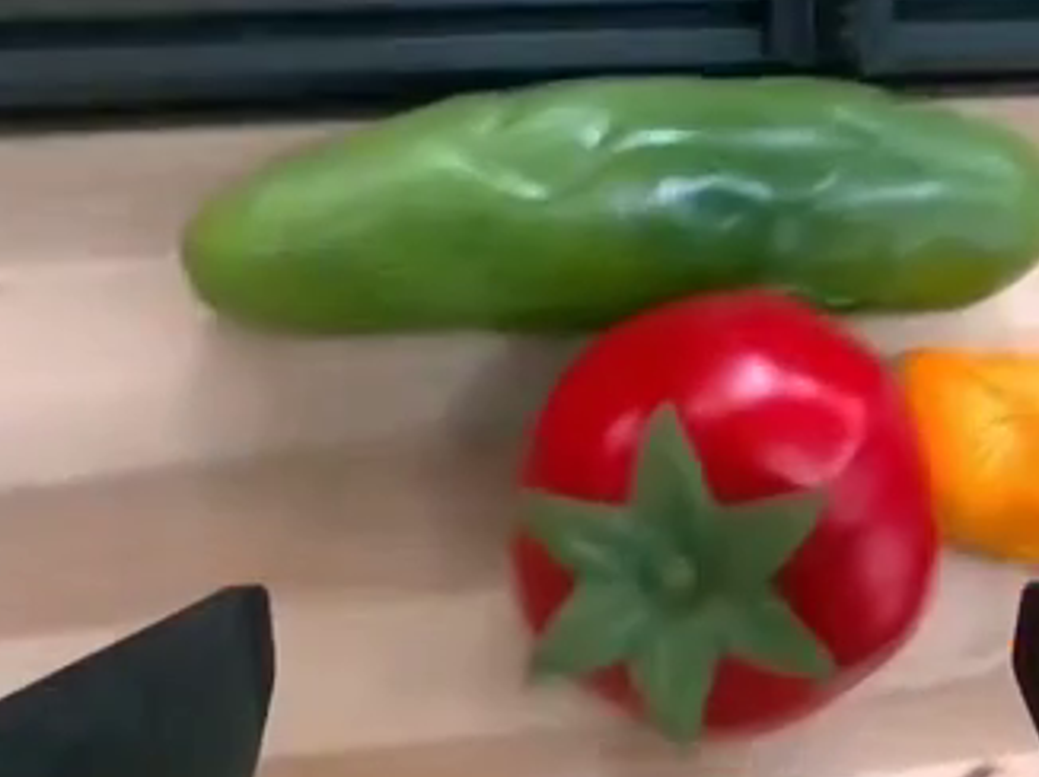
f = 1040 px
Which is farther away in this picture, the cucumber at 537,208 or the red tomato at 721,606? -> The cucumber.
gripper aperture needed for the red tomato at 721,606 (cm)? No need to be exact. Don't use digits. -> Six centimetres.
